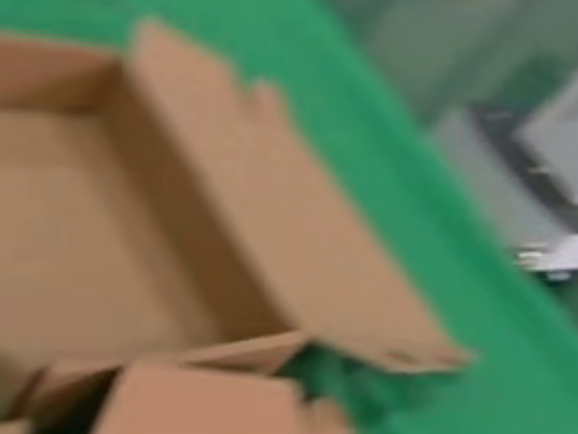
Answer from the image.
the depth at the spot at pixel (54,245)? 50.9 centimetres.
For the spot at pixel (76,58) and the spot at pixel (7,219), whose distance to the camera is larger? The spot at pixel (76,58).
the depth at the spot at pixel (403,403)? 60.5 centimetres.
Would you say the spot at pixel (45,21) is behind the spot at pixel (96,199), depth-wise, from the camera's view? Yes.
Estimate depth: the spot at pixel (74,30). 69.4 centimetres.
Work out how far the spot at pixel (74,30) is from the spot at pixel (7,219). 24.6 centimetres.
